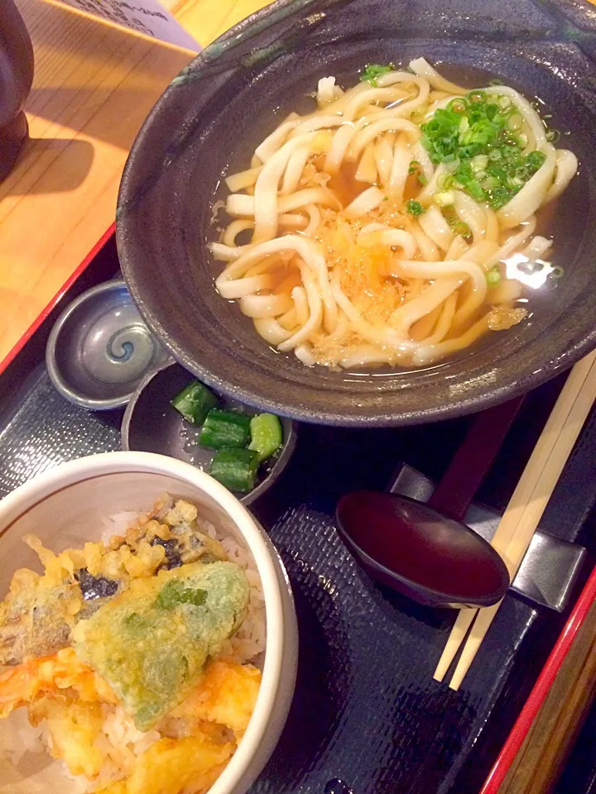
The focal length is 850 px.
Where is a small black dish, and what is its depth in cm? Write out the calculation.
Position in the image: (183, 435)
Edge pixels: (130, 402), (284, 468)
Apparent size = sqrt((284 - 130)^2 + (468 - 402)^2) = 168 px
Physical size ≈ 8.2 cm
Depth = focal length * physical size / apparent size = 850 * 8.2 / 168 = 41.5 cm
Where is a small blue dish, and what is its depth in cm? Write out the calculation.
Position in the image: (102, 348)
Edge pixels: (87, 406), (118, 279)
Apparent size = sqrt((118 - 87)^2 + (406 - 279)^2) = 131 px
Physical size ≈ 6.8 cm
Depth = focal length * physical size / apparent size = 850 * 6.8 / 131 = 44.1 cm
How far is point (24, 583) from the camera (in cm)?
33.5
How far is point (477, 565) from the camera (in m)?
0.341
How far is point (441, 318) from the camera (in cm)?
39.7
